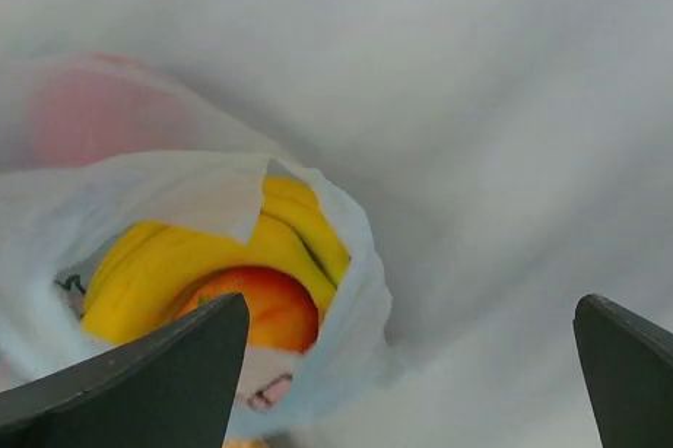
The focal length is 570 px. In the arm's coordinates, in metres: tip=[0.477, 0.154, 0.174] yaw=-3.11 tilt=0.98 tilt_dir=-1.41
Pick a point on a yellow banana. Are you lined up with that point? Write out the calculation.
Yellow banana: pixel (181, 273)
Going straight down, the gripper lands at: (471, 297)
Error right in the picture ≈ -0.125 m
Error up in the picture ≈ 0.013 m
Picture right, in the arm's axes = (cos(yaw), sin(yaw)) = (cos(-3.11), sin(-3.11)) = (-1.000, -0.032)
Picture up, in the arm's axes = (-sin(yaw), cos(yaw)) = (0.032, -1.000)
Move = error right · picture right + error up · picture up = -0.125 · (-1.000, -0.032) + 0.013 · (0.032, -1.000) = (0.125, -0.009) m
Target = tip + move = (0.477, 0.154) + (0.125, -0.009) = (0.602, 0.145) m
Length of the move = √(0.125² + (-0.009)²) = 0.125 m
Lined up (within 0.02 m)? 0.125 ≥ 0.02, so no
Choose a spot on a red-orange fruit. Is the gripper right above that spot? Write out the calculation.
Red-orange fruit: pixel (264, 305)
Going straight down, the gripper lands at: (471, 297)
Error right in the picture ≈ -0.089 m
Error up in the picture ≈ -0.002 m
Picture right, in the arm's axes = (cos(yaw), sin(yaw)) = (cos(-3.11), sin(-3.11)) = (-1.000, -0.032)
Picture up, in the arm's axes = (-sin(yaw), cos(yaw)) = (0.032, -1.000)
Move = error right · picture right + error up · picture up = -0.089 · (-1.000, -0.032) + (-0.002) · (0.032, -1.000) = (0.089, 0.005) m
Target = tip + move = (0.477, 0.154) + (0.089, 0.005) = (0.566, 0.159) m
Length of the move = √(0.089² + 0.005²) = 0.089 m
Lined up (within 0.02 m)? 0.089 ≥ 0.02, so no
